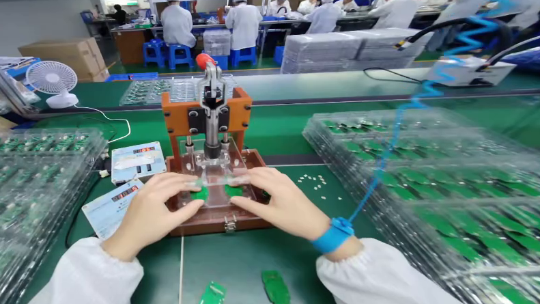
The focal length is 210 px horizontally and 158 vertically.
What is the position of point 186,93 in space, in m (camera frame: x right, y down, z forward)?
(-0.339, -0.327, 0.828)

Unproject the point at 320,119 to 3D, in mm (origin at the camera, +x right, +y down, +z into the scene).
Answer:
(122, -115, 614)

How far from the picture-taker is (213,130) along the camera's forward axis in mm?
265

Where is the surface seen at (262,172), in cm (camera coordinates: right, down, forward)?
(-1.4, 4.1, 37.6)

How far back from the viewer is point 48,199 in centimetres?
30.5

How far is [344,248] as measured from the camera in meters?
0.338

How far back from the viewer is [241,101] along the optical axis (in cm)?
29.0

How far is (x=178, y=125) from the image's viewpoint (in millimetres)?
278

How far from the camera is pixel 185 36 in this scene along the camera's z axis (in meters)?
2.595

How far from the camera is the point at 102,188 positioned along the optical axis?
16.06 inches

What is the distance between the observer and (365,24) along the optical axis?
3234 millimetres

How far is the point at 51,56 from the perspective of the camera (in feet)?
3.657
